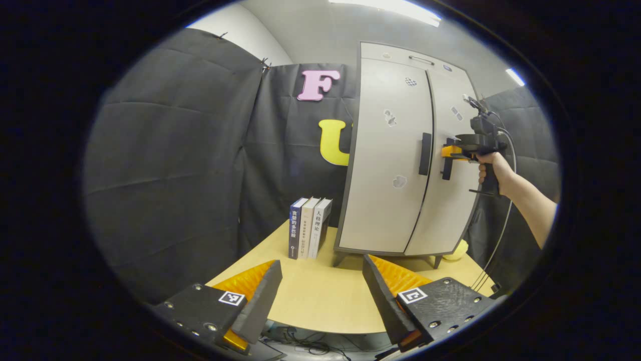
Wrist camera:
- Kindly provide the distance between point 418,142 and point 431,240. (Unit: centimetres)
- 16.7 centimeters
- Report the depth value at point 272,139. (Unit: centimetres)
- 40.3 centimeters
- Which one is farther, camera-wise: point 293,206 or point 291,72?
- point 291,72
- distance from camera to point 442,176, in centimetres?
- 16.5 centimeters
